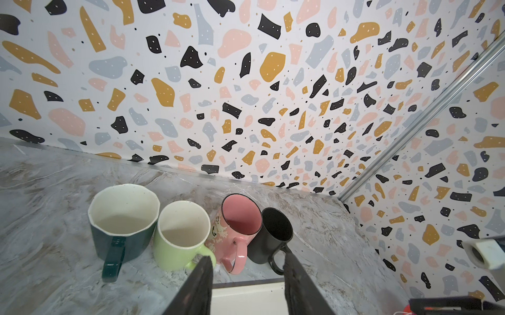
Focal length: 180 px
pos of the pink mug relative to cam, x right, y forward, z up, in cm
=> [-2.6, 39.5, -11.9]
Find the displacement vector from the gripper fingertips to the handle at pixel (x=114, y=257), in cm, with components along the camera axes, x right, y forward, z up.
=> [-16.4, 12.3, -5.5]
